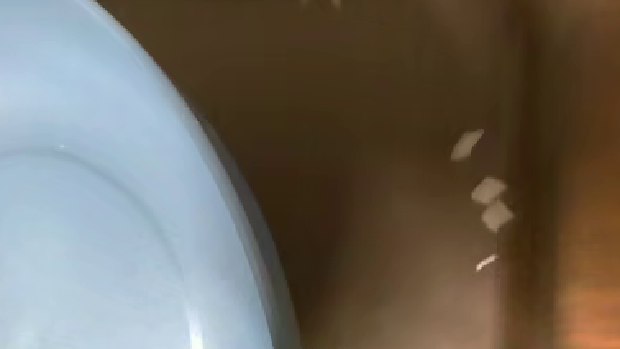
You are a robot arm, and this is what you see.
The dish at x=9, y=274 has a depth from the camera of 15.6 centimeters.
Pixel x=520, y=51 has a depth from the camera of 17.4 centimeters.
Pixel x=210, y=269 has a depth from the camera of 14.8 centimeters.
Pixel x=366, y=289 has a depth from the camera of 17.6 centimeters.
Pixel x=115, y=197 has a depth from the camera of 15.3 centimeters.
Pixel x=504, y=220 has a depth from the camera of 16.8 centimeters.
